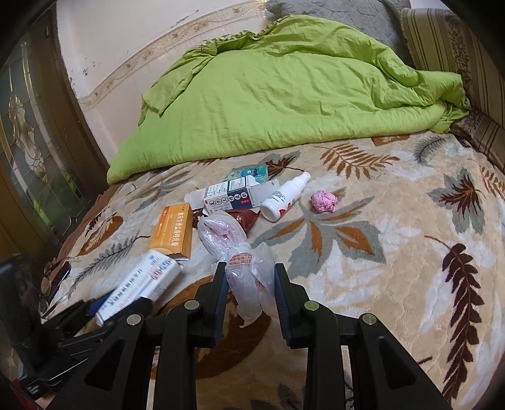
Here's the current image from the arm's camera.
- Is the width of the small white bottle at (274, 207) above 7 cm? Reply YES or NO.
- NO.
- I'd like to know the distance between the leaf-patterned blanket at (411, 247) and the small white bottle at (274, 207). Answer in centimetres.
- They're about 17.4 cm apart.
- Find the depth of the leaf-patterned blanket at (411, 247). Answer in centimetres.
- 15.4 cm or so.
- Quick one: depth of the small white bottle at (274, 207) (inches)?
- Estimated at 9.4 in.
